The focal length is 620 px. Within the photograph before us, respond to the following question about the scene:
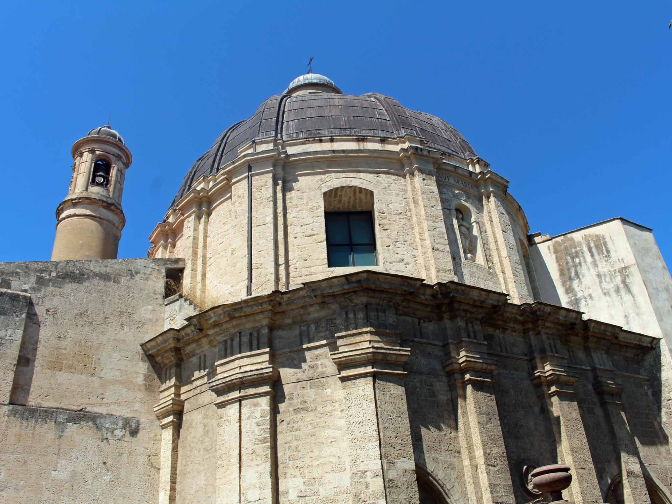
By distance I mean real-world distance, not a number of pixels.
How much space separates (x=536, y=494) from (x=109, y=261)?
30.5 ft

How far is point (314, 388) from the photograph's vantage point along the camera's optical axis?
10104mm

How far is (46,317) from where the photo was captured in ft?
38.4

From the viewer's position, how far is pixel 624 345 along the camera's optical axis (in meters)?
13.5

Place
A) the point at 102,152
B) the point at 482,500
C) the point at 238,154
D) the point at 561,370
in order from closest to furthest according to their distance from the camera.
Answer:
1. the point at 482,500
2. the point at 561,370
3. the point at 238,154
4. the point at 102,152

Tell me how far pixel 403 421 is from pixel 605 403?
529 cm

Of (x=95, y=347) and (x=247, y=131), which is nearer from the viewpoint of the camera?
(x=95, y=347)

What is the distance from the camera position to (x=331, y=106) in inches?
586

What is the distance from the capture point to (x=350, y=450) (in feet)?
30.2

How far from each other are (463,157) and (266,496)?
8867 millimetres

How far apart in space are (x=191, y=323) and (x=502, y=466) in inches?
228

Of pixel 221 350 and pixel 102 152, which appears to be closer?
pixel 221 350

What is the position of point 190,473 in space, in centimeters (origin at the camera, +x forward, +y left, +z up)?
(1076, 251, -383)

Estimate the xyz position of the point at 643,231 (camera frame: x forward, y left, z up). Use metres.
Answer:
(15.61, -7.84, 0.52)

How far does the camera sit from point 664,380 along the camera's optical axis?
13.6 m

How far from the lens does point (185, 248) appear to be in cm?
1406

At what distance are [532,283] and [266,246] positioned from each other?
23.9 feet

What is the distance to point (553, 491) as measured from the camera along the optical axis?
8.58 meters

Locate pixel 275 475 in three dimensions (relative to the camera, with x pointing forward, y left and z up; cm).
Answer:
(950, 93, -342)

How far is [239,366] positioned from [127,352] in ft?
10.2

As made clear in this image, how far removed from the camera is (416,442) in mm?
9639

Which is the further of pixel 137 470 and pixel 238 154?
pixel 238 154

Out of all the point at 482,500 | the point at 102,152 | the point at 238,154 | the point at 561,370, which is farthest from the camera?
the point at 102,152
